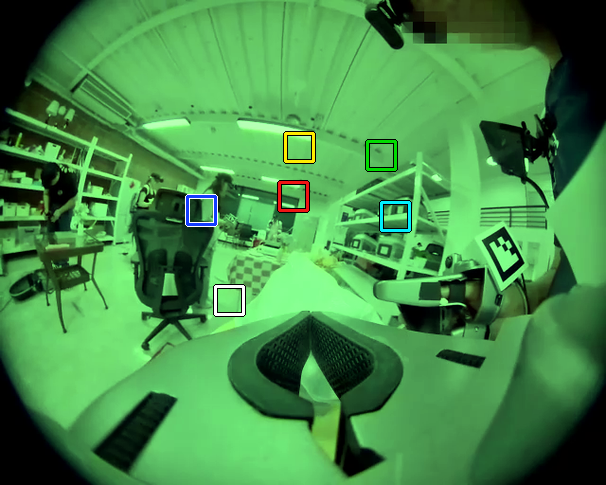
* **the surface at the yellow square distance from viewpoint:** 2.79 m
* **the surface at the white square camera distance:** 1.73 m
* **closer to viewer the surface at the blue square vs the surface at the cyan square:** The surface at the blue square
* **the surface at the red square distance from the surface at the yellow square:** 2.53 m
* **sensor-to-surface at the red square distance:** 5.26 m
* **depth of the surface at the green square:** 2.34 m
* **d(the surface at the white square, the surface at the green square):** 3.54 m
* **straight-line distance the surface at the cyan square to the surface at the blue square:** 1.58 m
